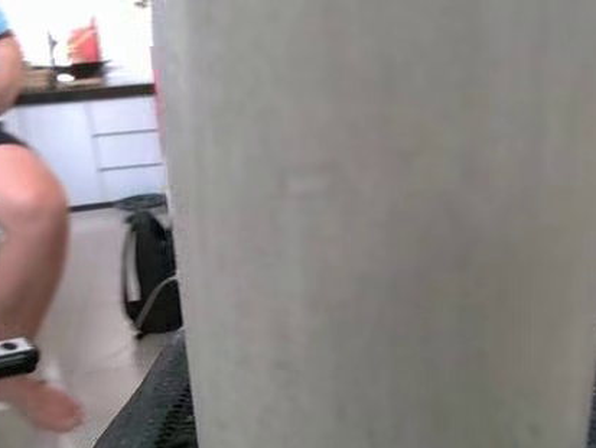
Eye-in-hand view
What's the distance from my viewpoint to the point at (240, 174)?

5.2 centimetres

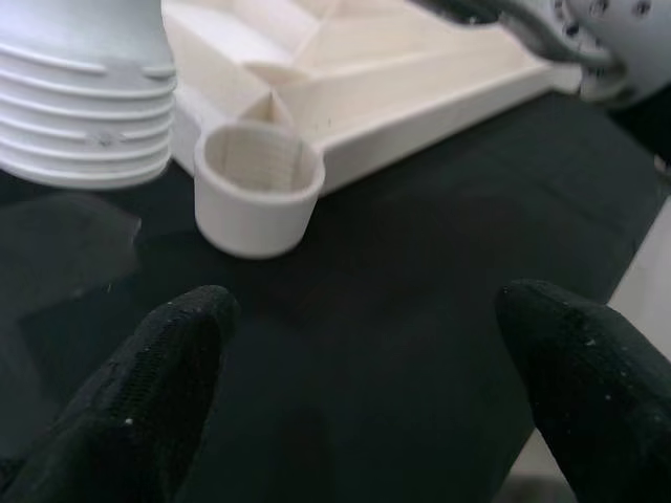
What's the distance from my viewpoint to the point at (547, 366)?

7.8 centimetres

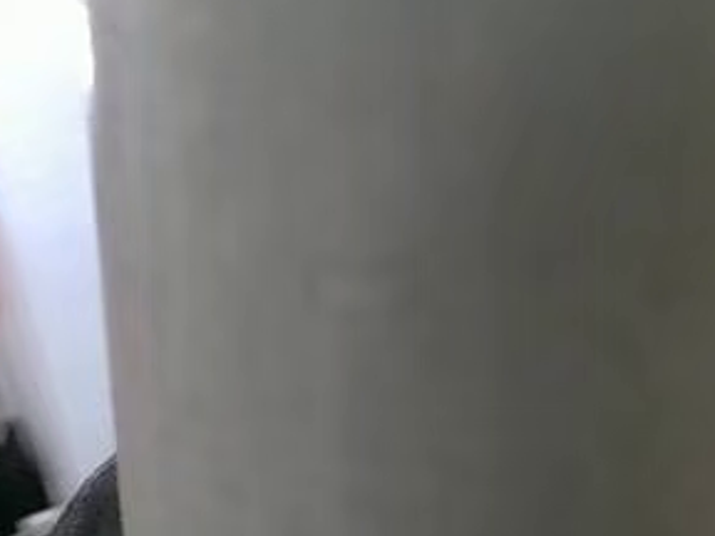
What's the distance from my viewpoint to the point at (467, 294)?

5.0 centimetres

